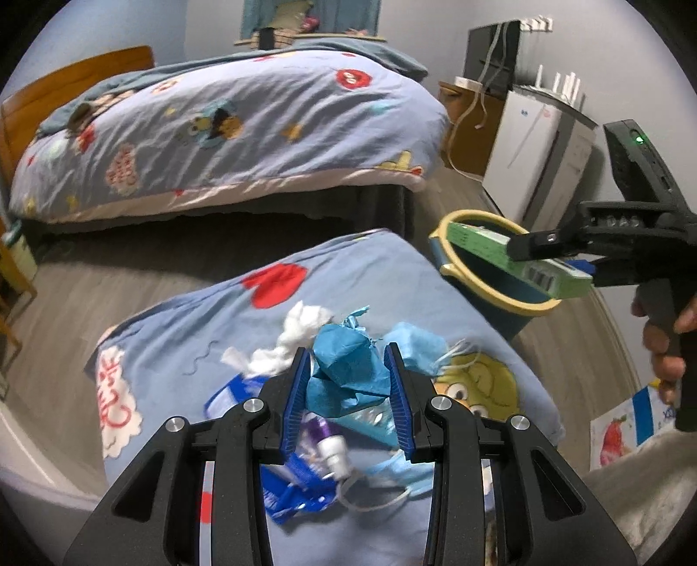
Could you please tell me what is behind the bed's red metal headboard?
The headboard is actually brown and looks wooden, with a wall behind it.

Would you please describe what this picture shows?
In a bedroom, one black gripper holds a crumpled blue item over a patterned cloth strewn with litter, while another hand-held gripper holds a green and white box near a bin, with a bed in the background.

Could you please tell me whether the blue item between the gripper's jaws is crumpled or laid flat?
It is crumpled into a wad.

Range to the blue packet at (288,492) (cm)? Number only.
17.4

Camera distance of the purple bottle at (327,440) (cm)? Number only.
19.9

What's the depth to the crumpled blue paper wad at (349,370) (cm)? Number only.
10.6

From where this photo was taken, how far away is the blue cartoon cloth at (183,331) (cm)? Number only.
28.5

